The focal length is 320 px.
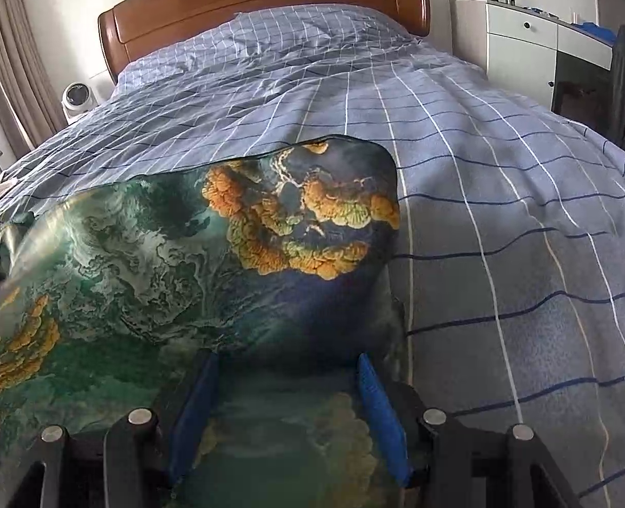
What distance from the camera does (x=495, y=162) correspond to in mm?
237

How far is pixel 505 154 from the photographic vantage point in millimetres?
244

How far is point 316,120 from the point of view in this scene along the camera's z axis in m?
0.35

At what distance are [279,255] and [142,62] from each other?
1.61 m

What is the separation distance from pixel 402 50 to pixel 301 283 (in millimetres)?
994

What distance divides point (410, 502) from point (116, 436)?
9.8 centimetres

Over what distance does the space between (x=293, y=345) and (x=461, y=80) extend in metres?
0.57

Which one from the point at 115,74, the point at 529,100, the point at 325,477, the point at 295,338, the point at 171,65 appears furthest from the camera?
the point at 115,74

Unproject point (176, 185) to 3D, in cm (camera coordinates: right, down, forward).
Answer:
(-6.7, -3.5, 14.4)

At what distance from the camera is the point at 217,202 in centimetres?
14.1

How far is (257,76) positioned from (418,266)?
0.70 meters

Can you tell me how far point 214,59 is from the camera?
1.06 m

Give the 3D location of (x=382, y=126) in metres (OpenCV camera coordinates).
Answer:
(0.077, -0.139, 0.318)

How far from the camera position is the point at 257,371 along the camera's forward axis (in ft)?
0.39

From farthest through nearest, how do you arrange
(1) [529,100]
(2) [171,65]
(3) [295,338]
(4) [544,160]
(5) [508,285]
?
1. (2) [171,65]
2. (1) [529,100]
3. (4) [544,160]
4. (5) [508,285]
5. (3) [295,338]

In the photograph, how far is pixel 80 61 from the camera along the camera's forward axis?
4.593 feet

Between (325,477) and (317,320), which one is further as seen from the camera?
(317,320)

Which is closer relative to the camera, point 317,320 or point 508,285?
point 317,320

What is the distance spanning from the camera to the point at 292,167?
0.14 meters

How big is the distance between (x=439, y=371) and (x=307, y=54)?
1033 millimetres

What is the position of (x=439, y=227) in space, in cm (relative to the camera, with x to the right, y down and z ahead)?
(8.2, -1.8, 19.1)

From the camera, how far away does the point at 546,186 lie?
0.667 feet

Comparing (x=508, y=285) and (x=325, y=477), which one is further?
(x=508, y=285)
